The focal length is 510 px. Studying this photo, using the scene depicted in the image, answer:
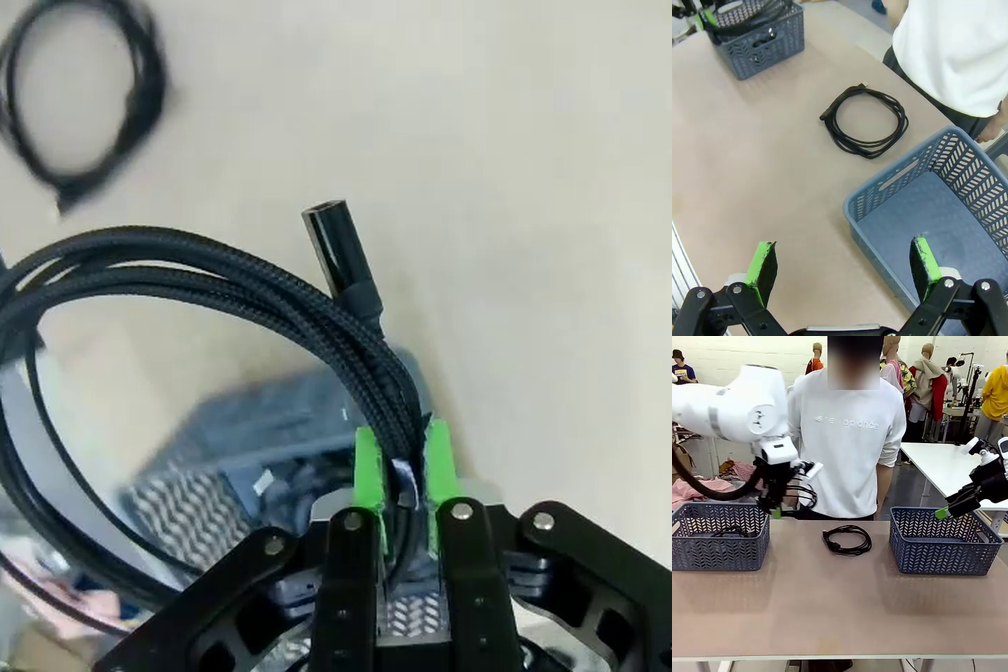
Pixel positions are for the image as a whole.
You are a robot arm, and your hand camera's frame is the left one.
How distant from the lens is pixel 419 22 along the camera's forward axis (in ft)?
0.92

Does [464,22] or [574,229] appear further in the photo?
[574,229]

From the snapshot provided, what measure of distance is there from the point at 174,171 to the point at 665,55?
0.36 meters

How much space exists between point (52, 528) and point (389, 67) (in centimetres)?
31.4

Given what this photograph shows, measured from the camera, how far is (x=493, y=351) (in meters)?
0.37

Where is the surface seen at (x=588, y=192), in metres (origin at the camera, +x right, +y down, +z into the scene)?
(0.172, -0.098, 0.309)

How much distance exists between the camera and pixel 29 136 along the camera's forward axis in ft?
1.14

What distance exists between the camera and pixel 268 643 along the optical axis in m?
0.10

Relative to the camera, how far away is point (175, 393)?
16.93 inches

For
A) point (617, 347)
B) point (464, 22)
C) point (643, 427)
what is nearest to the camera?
point (464, 22)

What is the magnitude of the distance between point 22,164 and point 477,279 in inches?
14.97

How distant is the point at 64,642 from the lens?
236.9 cm

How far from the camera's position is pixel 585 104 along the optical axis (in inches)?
11.19

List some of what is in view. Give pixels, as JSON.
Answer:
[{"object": "coiled braided black cable", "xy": [203, 288]}]

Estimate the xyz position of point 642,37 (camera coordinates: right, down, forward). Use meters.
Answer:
(0.206, -0.202, 0.255)

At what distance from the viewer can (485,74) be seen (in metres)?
0.29

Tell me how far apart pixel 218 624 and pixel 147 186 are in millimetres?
341

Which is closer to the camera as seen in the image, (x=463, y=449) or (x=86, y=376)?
(x=463, y=449)
